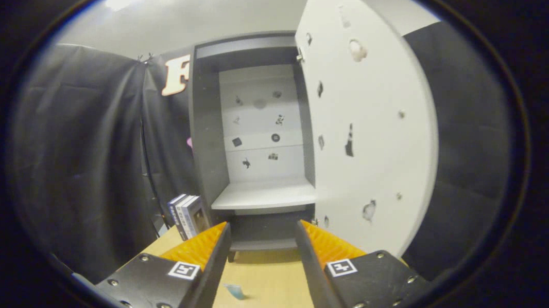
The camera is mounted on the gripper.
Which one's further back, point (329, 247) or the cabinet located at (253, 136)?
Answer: cabinet located at (253, 136)
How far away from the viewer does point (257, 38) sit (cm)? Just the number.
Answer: 46.6
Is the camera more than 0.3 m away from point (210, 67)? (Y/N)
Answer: Y
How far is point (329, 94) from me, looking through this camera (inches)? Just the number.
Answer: 13.1
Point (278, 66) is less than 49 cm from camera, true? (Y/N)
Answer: N
